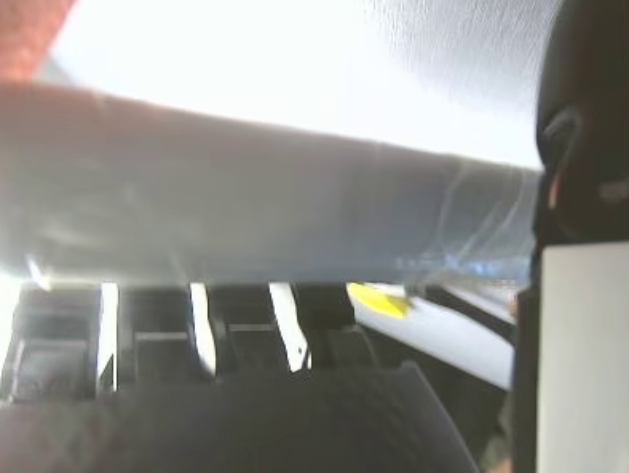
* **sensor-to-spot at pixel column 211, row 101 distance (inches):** 12.3
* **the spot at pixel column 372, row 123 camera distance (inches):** 9.4
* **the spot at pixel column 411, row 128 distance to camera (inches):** 8.8
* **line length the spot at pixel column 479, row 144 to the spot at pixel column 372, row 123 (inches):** 2.1
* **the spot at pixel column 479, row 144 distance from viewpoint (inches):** 8.1
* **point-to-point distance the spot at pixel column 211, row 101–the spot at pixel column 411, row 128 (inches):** 5.5
